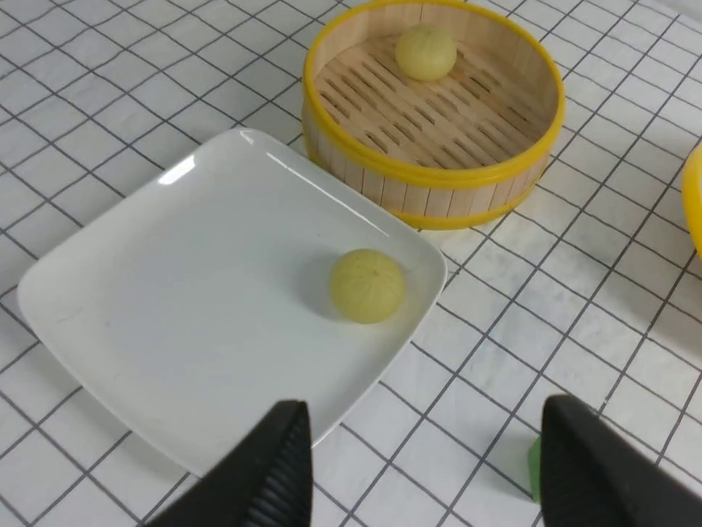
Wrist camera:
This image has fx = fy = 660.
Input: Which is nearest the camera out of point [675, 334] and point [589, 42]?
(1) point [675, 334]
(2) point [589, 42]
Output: 1
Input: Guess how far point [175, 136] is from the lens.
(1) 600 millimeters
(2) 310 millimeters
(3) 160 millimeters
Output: 1
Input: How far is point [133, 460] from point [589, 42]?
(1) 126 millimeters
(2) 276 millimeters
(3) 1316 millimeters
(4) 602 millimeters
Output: 4
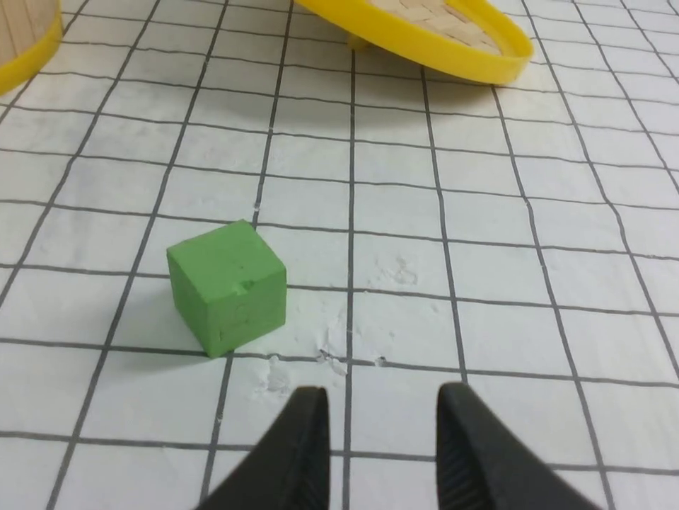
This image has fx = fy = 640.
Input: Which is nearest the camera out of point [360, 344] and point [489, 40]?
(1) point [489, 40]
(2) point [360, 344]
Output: 2
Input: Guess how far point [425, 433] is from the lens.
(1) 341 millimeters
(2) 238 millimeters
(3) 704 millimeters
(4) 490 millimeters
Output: 2
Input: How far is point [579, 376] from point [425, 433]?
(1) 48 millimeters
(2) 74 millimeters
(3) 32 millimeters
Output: 2
